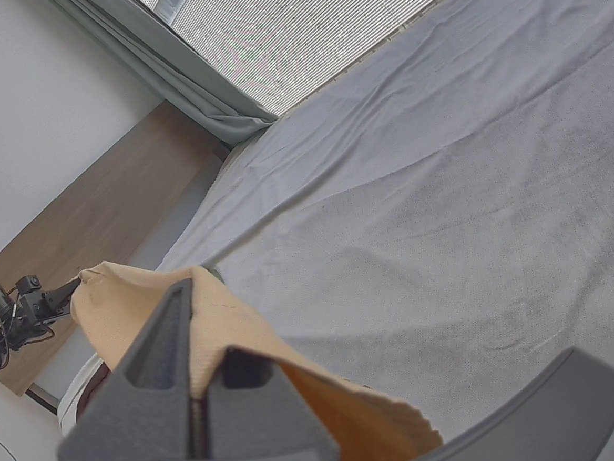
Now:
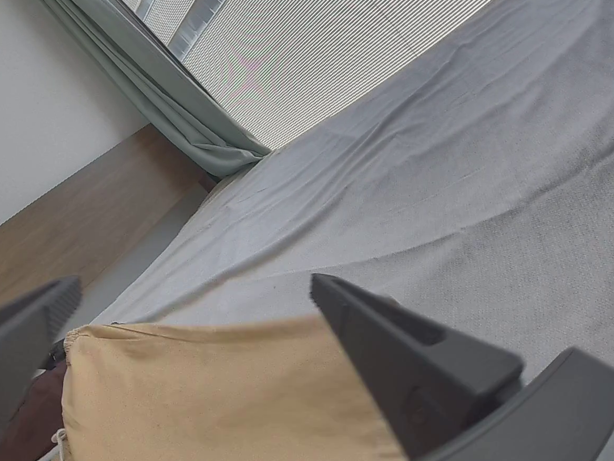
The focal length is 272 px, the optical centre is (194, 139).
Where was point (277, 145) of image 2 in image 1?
[282, 110]
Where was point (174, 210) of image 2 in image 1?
[196, 177]
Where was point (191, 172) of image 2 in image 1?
[206, 143]
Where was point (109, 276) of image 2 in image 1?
[149, 241]
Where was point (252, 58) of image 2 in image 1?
[258, 35]
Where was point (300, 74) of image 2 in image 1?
[302, 48]
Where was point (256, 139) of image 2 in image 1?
[263, 107]
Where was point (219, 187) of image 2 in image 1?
[235, 153]
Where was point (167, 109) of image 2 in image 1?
[181, 86]
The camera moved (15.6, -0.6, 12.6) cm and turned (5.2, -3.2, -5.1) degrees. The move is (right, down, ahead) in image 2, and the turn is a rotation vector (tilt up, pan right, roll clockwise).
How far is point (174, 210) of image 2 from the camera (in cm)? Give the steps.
Same point in image 1: (196, 177)
Lens distortion: small
Corrected for the turn = (196, 177) rotated by (-5.2, 3.2, 5.1) degrees = (207, 203)
Disparity in x = 207 − 174 = 33 px
Pixels from centre = 207 − 194 = 13 px
Depth = (focal length × move right − pixels from centre × move ahead) ÷ disparity = (272 × 15.6 − 13 × 12.6) ÷ 33 = (4243.2 − 163.8) ÷ 33 = 4079.4 ÷ 33 = 123.6 cm
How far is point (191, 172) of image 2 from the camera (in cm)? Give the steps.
Same point in image 1: (206, 143)
Lens distortion: small
Corrected for the turn = (206, 143) rotated by (-5.2, 3.2, 5.1) degrees = (220, 170)
Disparity in x = 220 − 191 = 29 px
Pixels from centre = 220 − 194 = 26 px
Depth = (focal length × move right − pixels from centre × move ahead) ÷ disparity = (272 × 15.6 − 26 × 12.6) ÷ 29 = (4243.2 − 327.6) ÷ 29 = 3915.6 ÷ 29 = 135.0 cm
